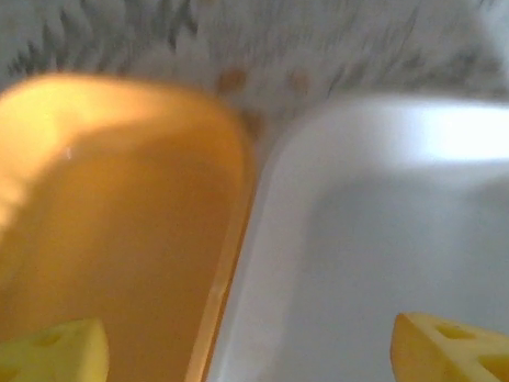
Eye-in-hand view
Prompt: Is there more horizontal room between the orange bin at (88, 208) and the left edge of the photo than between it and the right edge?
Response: no

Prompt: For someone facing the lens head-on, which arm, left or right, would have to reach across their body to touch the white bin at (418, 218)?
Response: right

